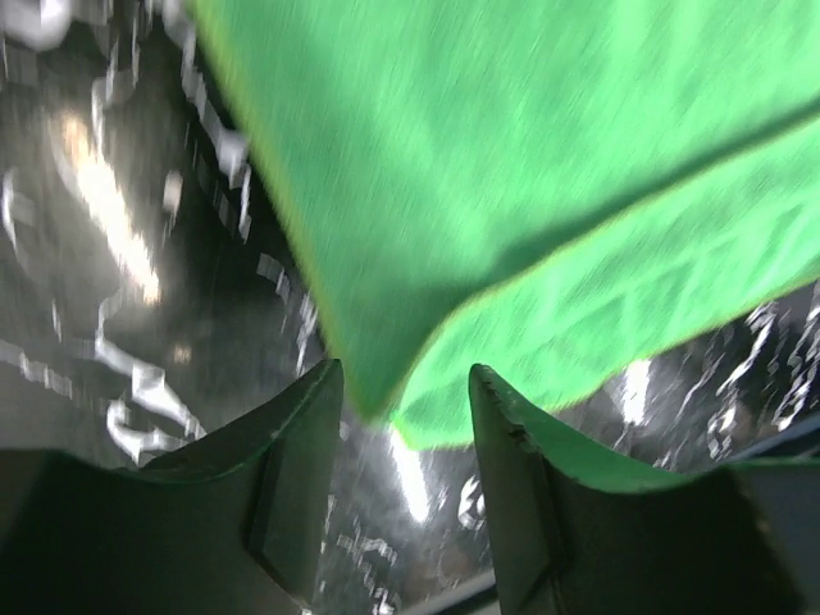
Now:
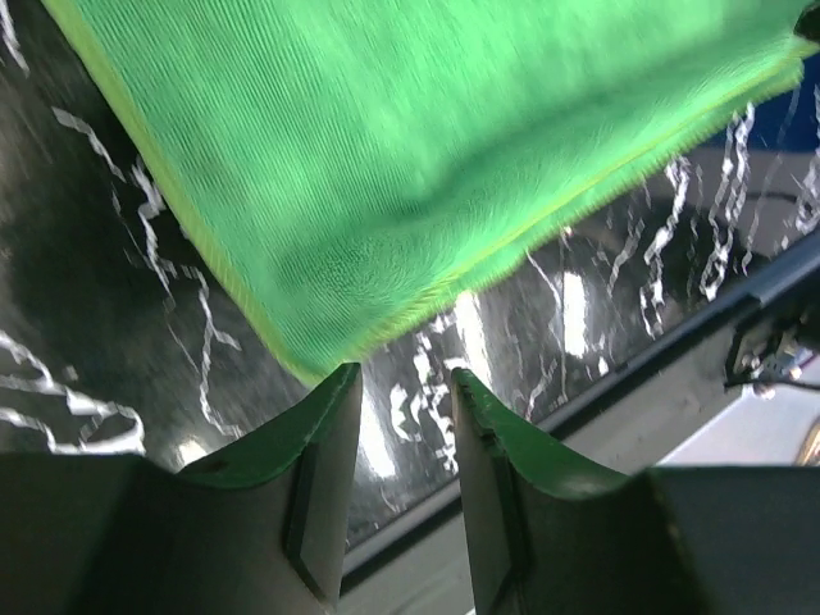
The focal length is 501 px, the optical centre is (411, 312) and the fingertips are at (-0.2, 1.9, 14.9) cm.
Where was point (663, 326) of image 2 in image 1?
[727, 449]
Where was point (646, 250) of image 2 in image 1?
[721, 384]
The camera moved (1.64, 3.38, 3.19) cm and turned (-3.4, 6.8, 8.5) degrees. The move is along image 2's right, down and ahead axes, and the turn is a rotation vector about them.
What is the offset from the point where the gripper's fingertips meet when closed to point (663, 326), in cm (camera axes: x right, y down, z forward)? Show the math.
In image 1: (727, 449)
Lens distortion: small
Without the rotation = (727, 449) rotated by (3.4, -6.8, -8.5) degrees = (660, 370)
Disparity in y = 370 - 326 = 44 px
Pixels from centre = 370 - 312 = 58 px
Depth = (focal length * move down - pixels from centre * move ahead) / disparity = (501 * 3.38 - 58 * 3.19) / 44 = (1693.38 - 185.02) / 44 = 1508.36 / 44 = 34.3 cm
Right of the camera = (x - centre x) * depth / focal length = (663 - 411) * 34.3 / 501 = 17.3 cm
Down from the camera = (y - centre y) * depth / focal length = (326 - 312) * 34.3 / 501 = 1.0 cm
Offset = (right, down, depth) - fingertips = (17.3, 1.0, 34.3) - (-0.2, 1.9, 14.9) = (17.5, -0.9, 19.4) cm
Between the fingers? no
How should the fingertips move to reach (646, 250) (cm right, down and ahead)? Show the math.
In image 1: (721, 384)
Lens distortion: small
Without the rotation = (721, 384) rotated by (3.4, -6.8, -8.5) degrees = (648, 311)
Disparity in y = 311 - 250 = 61 px
Pixels from centre = 311 - 312 = -1 px
Depth = (focal length * move down - pixels from centre * move ahead) / disparity = (501 * 3.38 - (-1) * 3.19) / 61 = (1693.38 - (-3.19)) / 61 = 1696.57 / 61 = 27.8 cm
Right of the camera = (x - centre x) * depth / focal length = (646 - 411) * 27.8 / 501 = 13.0 cm
Down from the camera = (y - centre y) * depth / focal length = (250 - 312) * 27.8 / 501 = -3.4 cm
Offset = (right, down, depth) - fingertips = (13.0, -3.4, 27.8) - (-0.2, 1.9, 14.9) = (13.2, -5.3, 12.9) cm
Between the fingers? no
